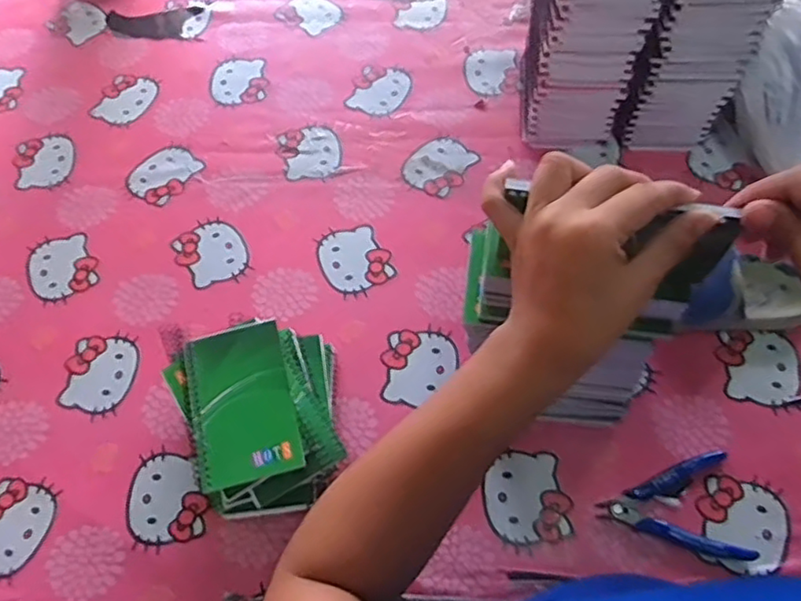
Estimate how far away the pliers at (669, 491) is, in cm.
53.5
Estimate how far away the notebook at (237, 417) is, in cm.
51.8
